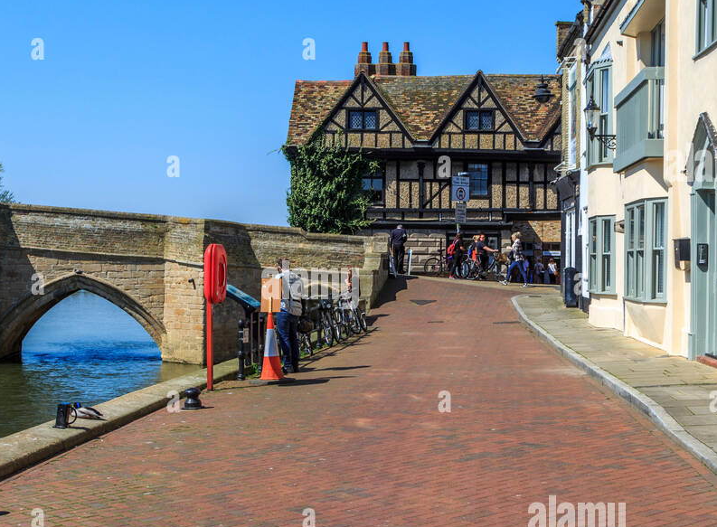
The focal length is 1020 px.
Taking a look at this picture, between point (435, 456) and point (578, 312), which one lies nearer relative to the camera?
point (435, 456)

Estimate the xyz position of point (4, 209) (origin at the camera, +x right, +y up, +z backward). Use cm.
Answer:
(-1135, 174, -3220)

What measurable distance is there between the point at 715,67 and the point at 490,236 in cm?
3378

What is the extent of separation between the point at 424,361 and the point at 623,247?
576 centimetres

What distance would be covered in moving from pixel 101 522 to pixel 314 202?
3649cm

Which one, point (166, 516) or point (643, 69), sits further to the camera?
point (643, 69)

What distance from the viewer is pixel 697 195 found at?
15180 millimetres

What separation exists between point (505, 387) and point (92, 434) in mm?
6001

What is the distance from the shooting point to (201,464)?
9.06 meters

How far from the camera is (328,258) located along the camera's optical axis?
33.7 metres

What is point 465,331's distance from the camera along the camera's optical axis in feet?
76.8

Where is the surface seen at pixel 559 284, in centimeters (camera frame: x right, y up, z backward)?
(792, -84, -4064)

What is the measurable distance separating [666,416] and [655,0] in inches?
395

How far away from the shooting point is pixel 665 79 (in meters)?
17.4

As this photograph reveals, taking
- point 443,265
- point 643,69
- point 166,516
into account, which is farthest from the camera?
point 443,265

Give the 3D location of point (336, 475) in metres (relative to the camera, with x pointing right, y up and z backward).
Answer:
(-0.18, -1.79, -8.50)

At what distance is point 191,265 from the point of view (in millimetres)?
31969

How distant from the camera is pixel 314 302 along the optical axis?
21299 mm

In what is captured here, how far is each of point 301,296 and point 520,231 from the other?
30395mm

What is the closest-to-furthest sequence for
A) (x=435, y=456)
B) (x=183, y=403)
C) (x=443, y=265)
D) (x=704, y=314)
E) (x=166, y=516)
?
(x=166, y=516) → (x=435, y=456) → (x=183, y=403) → (x=704, y=314) → (x=443, y=265)

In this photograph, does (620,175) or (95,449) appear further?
(620,175)

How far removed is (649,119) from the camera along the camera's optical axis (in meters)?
17.8

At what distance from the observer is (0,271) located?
32.1 meters
